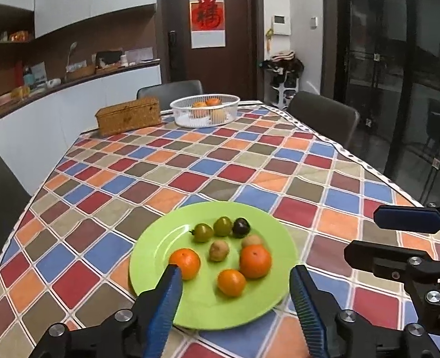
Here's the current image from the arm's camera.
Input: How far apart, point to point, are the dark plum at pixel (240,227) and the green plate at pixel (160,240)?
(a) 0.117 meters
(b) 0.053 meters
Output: (a)
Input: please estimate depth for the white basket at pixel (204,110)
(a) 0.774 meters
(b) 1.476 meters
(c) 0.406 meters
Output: (a)
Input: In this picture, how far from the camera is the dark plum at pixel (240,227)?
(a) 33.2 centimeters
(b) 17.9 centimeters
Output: (a)
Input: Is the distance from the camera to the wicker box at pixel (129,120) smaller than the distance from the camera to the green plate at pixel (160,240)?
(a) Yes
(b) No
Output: (b)
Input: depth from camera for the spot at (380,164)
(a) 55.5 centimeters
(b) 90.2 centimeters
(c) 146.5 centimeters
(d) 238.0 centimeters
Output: (c)
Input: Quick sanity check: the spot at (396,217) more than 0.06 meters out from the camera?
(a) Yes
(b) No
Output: (a)
